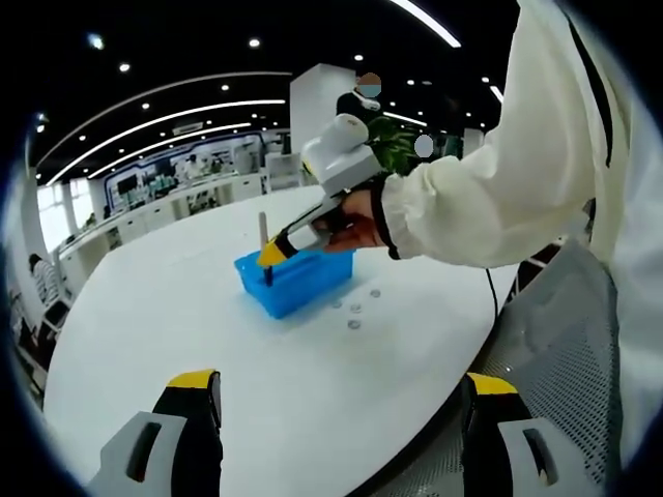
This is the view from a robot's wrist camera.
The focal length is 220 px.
> The point at (249,135) further away than the point at (433,446)? True or false?
True
> Which has more distance from the camera: the point at (275,233) or the point at (447,206)?
The point at (275,233)
> What is the depth separation between the point at (422,414) and the point at (223,278), the farther of the two?
Roughly 21.1 centimetres
> Give the 3D distance separating the point at (474,339) and the point at (275,233).
Roughly 51.8 centimetres
> Please give distance of the point at (433,446) from the point at (249,135).
Roughly 606.8 centimetres
> What's the z-distance of the point at (474,339) from the camera?
Roughly 23.6 centimetres
> How far from the point at (223,278) is the point at (422,414)?
Roughly 39.1 centimetres
